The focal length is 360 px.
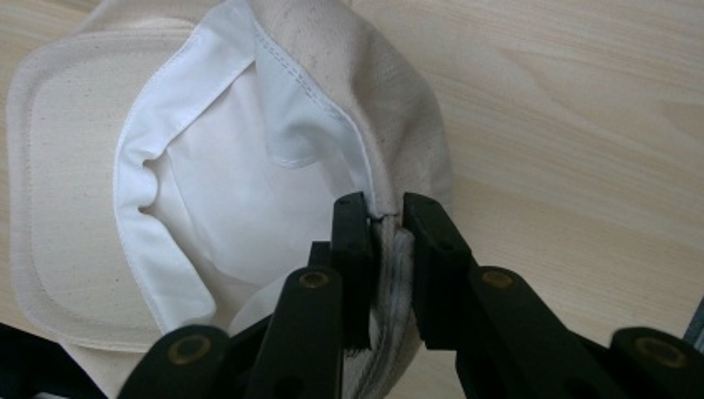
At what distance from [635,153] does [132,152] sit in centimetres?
27.2

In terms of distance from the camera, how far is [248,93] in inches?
7.73

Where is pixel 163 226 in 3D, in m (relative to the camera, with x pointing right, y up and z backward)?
(-0.111, -0.016, -0.212)

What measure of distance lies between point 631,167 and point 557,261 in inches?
2.43

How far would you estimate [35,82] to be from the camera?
19.5 cm

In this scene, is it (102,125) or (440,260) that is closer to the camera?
(440,260)

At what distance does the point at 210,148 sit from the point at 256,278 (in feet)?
0.26

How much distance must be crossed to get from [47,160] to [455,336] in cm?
24.7

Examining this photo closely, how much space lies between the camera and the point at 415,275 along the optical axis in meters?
0.09

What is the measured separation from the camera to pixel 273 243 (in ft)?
0.68

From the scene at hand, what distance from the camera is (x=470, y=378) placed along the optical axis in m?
0.07

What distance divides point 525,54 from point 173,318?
0.806ft

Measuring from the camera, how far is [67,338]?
21.7 cm

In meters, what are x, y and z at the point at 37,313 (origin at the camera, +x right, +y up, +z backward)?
(-0.191, -0.069, -0.218)

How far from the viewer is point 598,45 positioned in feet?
0.59

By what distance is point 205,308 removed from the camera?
212mm

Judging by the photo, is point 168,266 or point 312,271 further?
point 168,266

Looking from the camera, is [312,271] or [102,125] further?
[102,125]

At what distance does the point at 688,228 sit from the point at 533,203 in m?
0.08

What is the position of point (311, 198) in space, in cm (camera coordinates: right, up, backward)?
(-2.2, 0.1, -19.9)

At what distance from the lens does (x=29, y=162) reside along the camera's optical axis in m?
0.21
